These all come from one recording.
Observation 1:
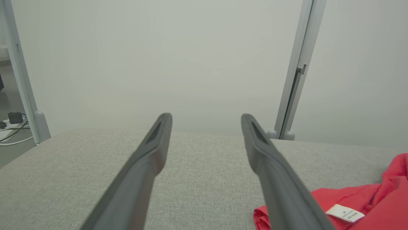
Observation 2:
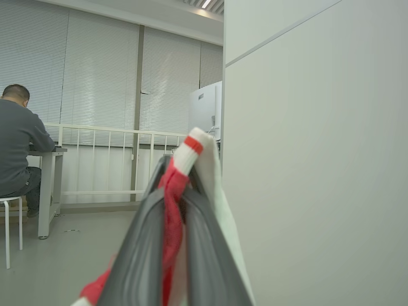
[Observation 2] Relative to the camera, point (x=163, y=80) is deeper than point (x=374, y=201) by 225.7 cm.
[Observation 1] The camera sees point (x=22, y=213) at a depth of 22.6 cm.
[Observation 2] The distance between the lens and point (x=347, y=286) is 44.9 cm.
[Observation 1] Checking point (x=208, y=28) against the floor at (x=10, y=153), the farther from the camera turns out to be the floor at (x=10, y=153).
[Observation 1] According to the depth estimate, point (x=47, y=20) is 59.7 cm from the camera.
